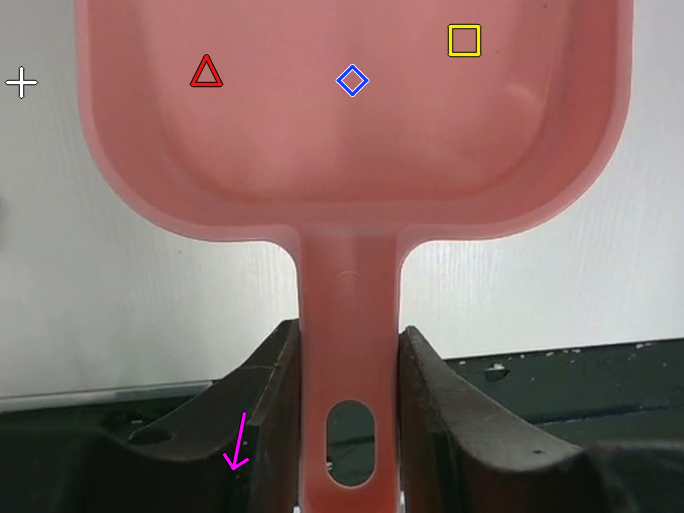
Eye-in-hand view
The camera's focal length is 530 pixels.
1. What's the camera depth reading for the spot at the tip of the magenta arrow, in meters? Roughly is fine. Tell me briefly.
Somewhere near 0.06 meters.
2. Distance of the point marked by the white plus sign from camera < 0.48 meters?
Yes.
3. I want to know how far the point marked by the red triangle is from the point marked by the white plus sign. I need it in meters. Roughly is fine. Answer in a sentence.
It comes to 0.20 meters.
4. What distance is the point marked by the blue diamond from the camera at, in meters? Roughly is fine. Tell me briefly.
Around 0.15 meters.
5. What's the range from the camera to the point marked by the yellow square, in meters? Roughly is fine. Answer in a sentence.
I'd say 0.15 meters.
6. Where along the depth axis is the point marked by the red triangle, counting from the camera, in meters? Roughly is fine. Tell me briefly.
0.15 meters from the camera.
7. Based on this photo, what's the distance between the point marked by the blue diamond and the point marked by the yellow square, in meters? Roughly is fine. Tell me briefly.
Roughly 0.03 meters.
